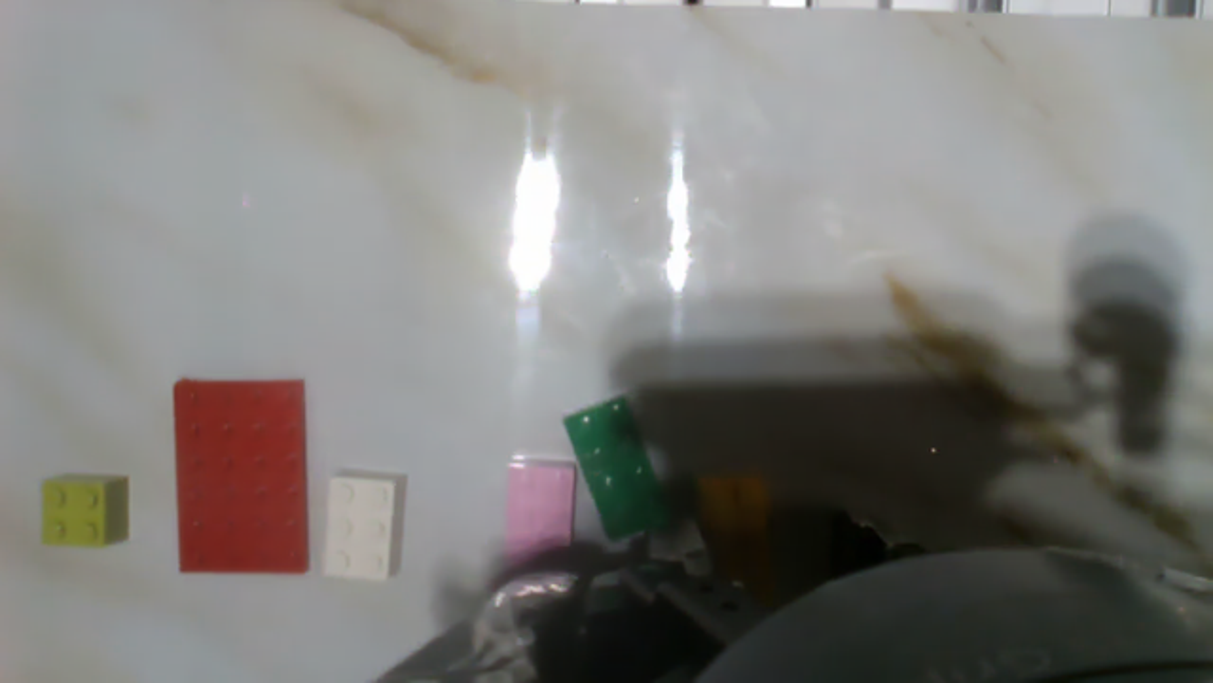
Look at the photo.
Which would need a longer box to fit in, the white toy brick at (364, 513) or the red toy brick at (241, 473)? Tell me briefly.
Looks like the red toy brick.

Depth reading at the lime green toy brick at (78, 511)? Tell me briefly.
8.3 inches or so.

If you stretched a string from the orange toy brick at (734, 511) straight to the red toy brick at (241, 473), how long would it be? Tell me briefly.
Straight line: 4.8 inches.

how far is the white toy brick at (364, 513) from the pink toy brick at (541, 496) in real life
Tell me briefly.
I'd say 1.7 inches.

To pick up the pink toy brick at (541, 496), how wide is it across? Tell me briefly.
0.6 inches, roughly.

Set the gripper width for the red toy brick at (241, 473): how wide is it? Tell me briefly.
I'd say 1.2 inches.

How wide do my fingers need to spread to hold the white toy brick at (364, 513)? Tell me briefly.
I'd estimate 0.7 inches.

